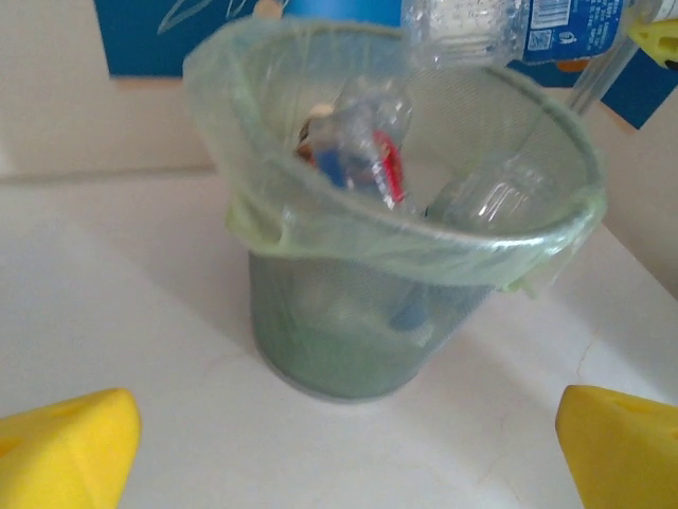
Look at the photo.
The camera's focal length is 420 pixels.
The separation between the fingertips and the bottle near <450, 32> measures 24.6 centimeters.
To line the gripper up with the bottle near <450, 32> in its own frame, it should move 6.6 centimeters right and 8.5 centimeters up.
